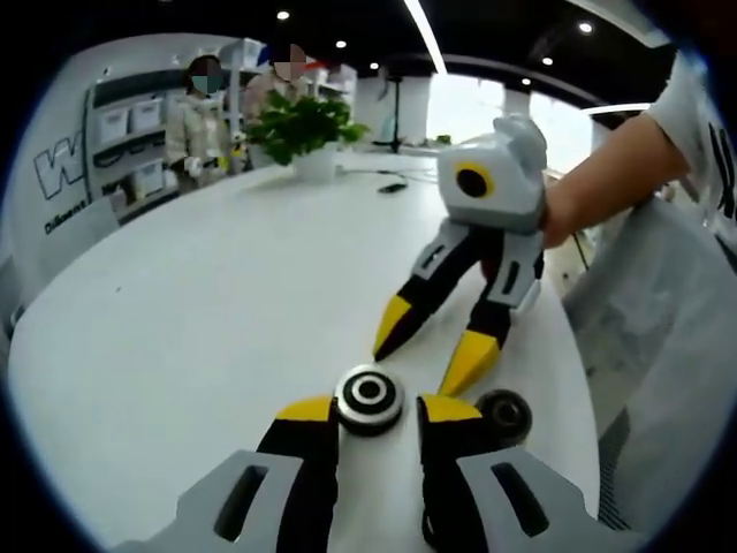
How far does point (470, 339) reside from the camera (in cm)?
13.4

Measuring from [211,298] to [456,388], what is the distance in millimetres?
246

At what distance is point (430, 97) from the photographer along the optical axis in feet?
11.94

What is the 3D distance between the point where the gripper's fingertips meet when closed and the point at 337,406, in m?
0.03

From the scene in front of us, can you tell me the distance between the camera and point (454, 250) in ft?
0.60

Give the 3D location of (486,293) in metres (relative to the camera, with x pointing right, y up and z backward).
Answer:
(0.071, -0.006, -0.146)

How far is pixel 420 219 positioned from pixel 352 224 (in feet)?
0.41

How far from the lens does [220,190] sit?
0.70 m

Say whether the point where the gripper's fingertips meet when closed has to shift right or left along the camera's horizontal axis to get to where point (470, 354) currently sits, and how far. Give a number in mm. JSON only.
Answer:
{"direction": "right", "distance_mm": 51}

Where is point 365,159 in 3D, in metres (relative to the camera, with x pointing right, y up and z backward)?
(-0.054, 0.696, -1.252)

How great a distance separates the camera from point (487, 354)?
124 mm

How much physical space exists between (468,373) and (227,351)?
178mm

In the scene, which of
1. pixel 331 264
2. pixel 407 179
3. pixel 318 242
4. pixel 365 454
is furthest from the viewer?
pixel 407 179

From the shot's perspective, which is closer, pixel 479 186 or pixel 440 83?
pixel 479 186

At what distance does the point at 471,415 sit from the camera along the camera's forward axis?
8.2cm

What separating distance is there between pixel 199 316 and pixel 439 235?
0.789 ft

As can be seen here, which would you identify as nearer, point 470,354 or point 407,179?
point 470,354

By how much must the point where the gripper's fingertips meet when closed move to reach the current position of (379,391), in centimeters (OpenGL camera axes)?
(-0.1, -0.4, -1.7)

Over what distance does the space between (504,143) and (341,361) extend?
18.9 centimetres

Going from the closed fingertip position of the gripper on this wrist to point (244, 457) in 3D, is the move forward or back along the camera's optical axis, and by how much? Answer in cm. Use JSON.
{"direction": "back", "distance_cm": 6.7}

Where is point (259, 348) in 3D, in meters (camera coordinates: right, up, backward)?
(-0.092, -0.052, -0.176)

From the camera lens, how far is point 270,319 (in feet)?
0.67

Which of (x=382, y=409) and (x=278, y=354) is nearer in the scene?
(x=382, y=409)

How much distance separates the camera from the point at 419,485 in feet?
0.33

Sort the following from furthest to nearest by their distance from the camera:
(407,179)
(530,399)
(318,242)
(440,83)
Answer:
(440,83) → (407,179) → (318,242) → (530,399)

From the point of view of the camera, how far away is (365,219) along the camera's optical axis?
418 millimetres

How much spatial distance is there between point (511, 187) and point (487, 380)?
0.447 feet
